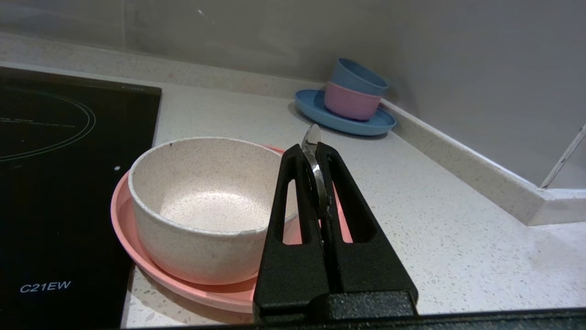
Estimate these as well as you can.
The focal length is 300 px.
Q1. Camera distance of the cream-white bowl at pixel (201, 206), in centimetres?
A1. The cream-white bowl at pixel (201, 206) sits about 25.0 centimetres away.

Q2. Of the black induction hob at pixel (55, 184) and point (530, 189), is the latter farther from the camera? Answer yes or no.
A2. yes

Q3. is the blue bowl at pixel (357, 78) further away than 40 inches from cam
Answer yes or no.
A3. no

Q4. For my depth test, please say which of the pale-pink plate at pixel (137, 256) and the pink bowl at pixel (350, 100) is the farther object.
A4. The pink bowl is more distant.

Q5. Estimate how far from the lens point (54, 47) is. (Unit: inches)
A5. Somewhere near 19.8 inches.

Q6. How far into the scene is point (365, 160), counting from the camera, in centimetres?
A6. Close to 45.2 centimetres.

